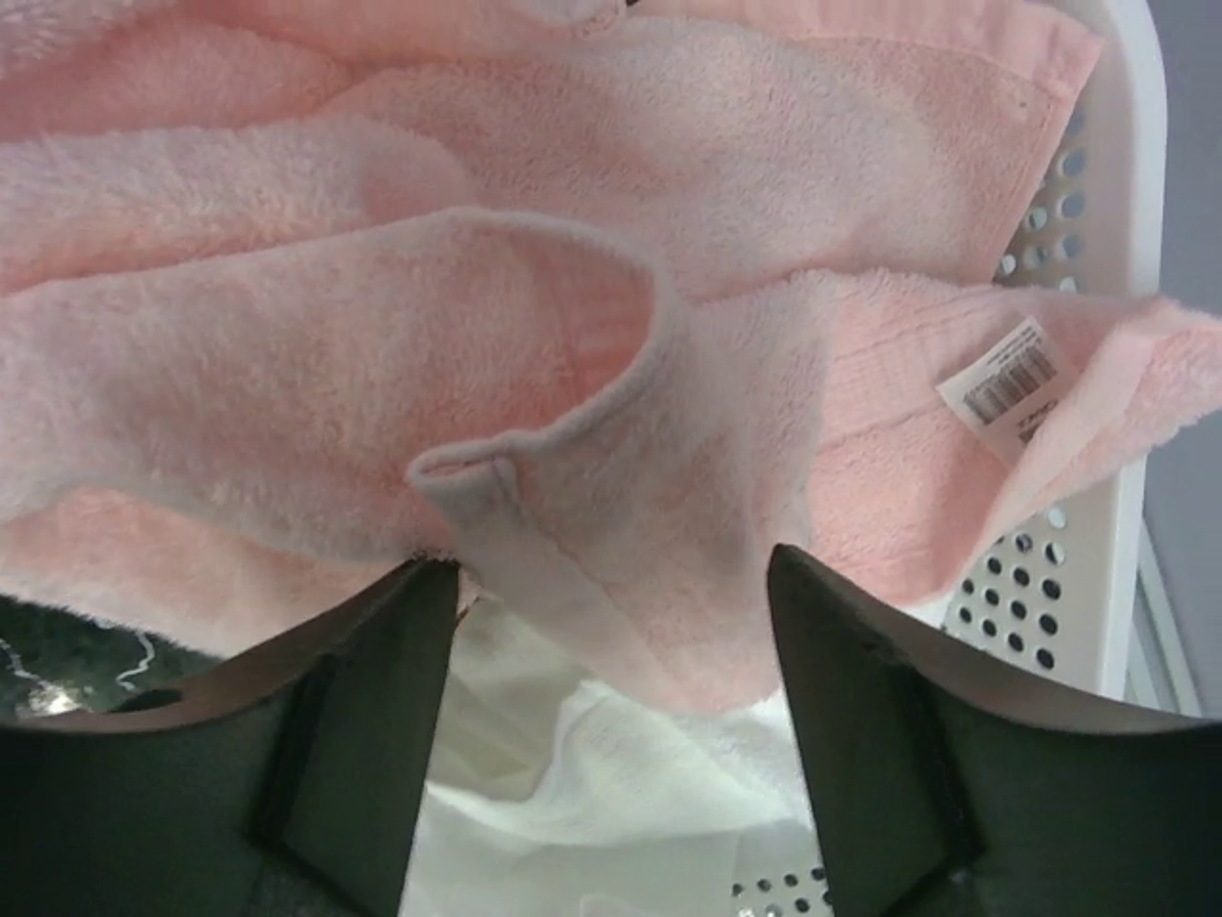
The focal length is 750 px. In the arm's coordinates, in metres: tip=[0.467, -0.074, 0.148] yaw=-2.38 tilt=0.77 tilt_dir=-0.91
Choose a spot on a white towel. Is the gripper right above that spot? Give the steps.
White towel: pixel (631, 805)
Where the gripper would land: (609, 564)
Offset right in the image ~ 0.013 m
Offset up in the image ~ -0.106 m
Image right, in the arm's axes = (cos(yaw), sin(yaw)) = (cos(-2.38), sin(-2.38)) = (-0.724, -0.690)
Image up, in the arm's axes = (-sin(yaw), cos(yaw)) = (0.690, -0.724)
Move = offset right * image right + offset up * image up = 0.013 * (-0.724, -0.690) + (-0.106) * (0.690, -0.724) = (-0.083, 0.068) m
Target = tip + move = (0.467, -0.074) + (-0.083, 0.068) = (0.384, -0.006) m
Distance to move = sqrt((-0.083)**2 + 0.068**2) = 0.107 m
Lined up (within 0.02 m)? 0.107 >= 0.02, so no
